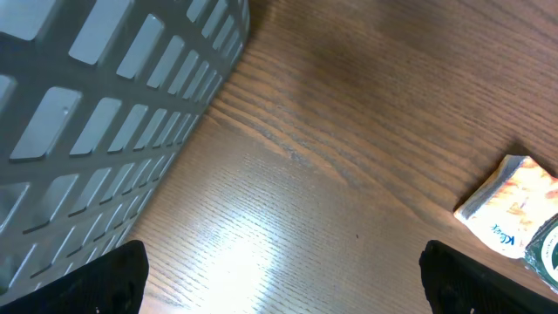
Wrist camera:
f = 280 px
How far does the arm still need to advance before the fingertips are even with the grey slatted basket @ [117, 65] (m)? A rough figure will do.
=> about 0.05 m
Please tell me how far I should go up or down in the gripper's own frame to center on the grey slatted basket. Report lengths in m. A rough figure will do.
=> up by 0.06 m
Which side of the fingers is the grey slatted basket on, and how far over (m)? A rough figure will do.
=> left by 0.07 m
